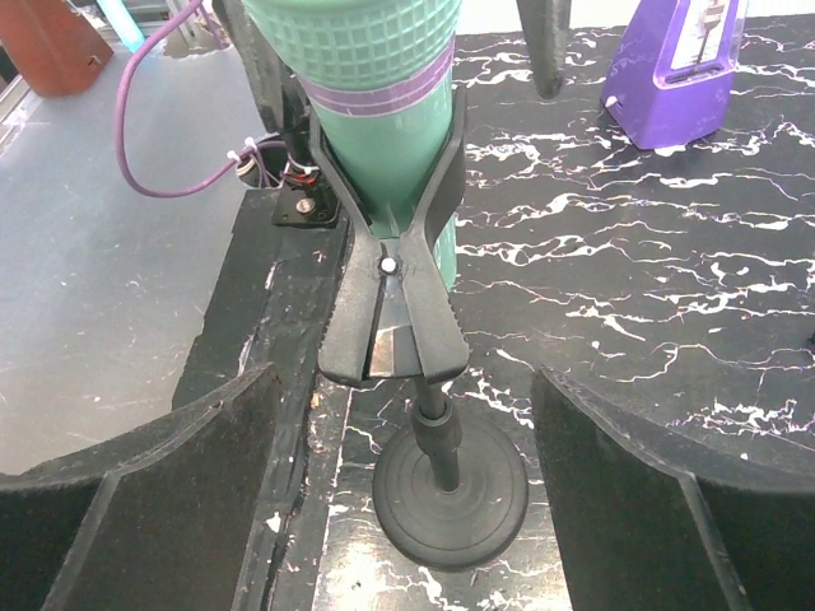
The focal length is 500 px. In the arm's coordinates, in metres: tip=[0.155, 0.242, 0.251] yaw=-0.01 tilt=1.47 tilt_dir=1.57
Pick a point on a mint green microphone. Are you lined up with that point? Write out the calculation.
Mint green microphone: at (354, 43)
Spot straight below the gripper: (403, 376)
Gap right in the image ≈ 0.002 m
Gap up in the image ≈ 0.018 m
Image right, in the arm's axes = (cos(yaw), sin(yaw)) = (cos(-0.01), sin(-0.01)) = (1.000, -0.010)
Image up, in the arm's axes = (-sin(yaw), cos(yaw)) = (0.010, 1.000)
Move = gap right · image right + gap up · image up = 0.002 · (1.000, -0.010) + 0.018 · (0.010, 1.000) = (0.002, 0.018) m
Goal = tip + move = (0.155, 0.242) + (0.002, 0.018) = (0.157, 0.260) m
Length of the move = √(0.002² + 0.018²) = 0.018 m
Lined up (within 0.02 m)? 0.018 < 0.02, so yes
